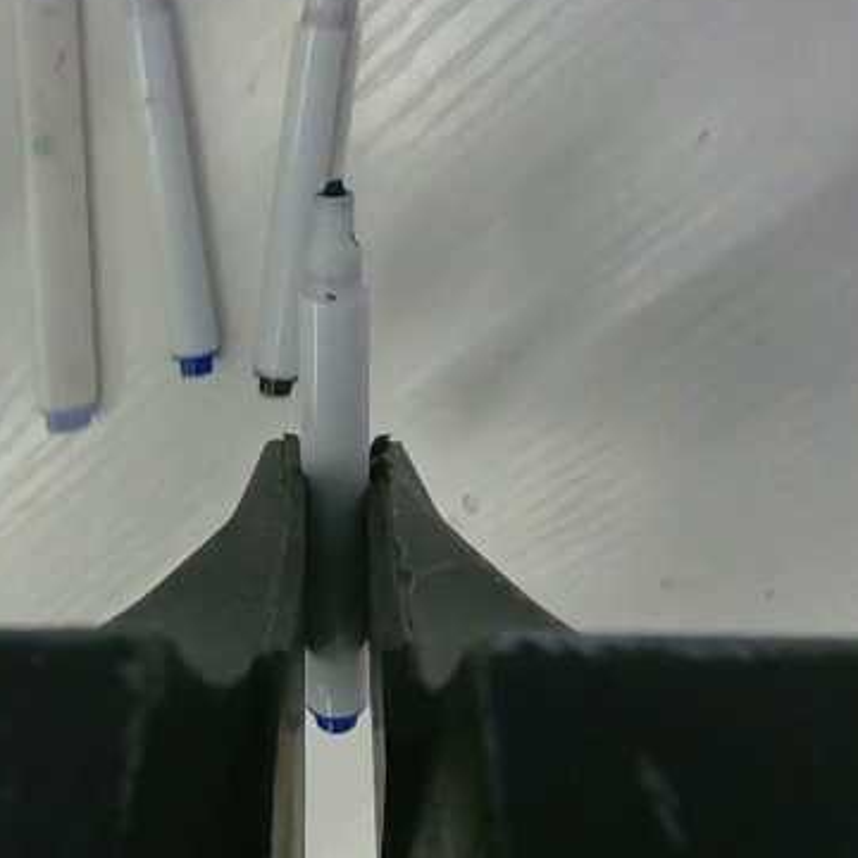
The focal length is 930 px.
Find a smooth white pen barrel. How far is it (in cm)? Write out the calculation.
Location: (337, 299)
Opposite edges: (333, 184), (333, 732)
Size in pixels = 732 − 184 = 548 px
Physical size ≈ 7.3 cm
Depth = focal length × physical size ÷ size in pixels = 930 × 7.3 ÷ 548 = 12.4 cm
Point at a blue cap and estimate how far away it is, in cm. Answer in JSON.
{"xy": [65, 418], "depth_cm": 20.5}
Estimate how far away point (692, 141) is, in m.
0.15
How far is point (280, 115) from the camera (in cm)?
17.4
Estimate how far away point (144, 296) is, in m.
0.20
